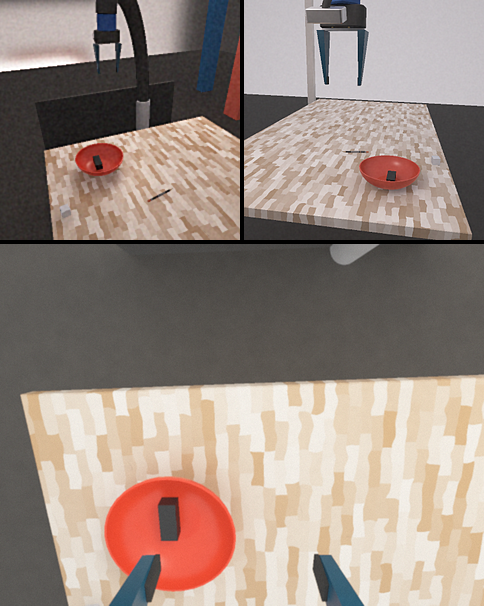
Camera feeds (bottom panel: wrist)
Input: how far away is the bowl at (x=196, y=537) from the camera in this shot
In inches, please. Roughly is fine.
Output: 19
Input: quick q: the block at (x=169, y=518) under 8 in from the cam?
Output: no
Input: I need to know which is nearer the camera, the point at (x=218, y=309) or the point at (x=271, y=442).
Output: point at (x=271, y=442)
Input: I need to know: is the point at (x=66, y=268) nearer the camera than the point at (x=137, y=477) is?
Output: no
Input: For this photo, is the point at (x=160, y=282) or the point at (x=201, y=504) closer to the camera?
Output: point at (x=201, y=504)
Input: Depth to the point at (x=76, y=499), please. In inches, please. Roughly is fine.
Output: 19
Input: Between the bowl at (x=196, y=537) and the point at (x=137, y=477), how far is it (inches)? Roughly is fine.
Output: 5
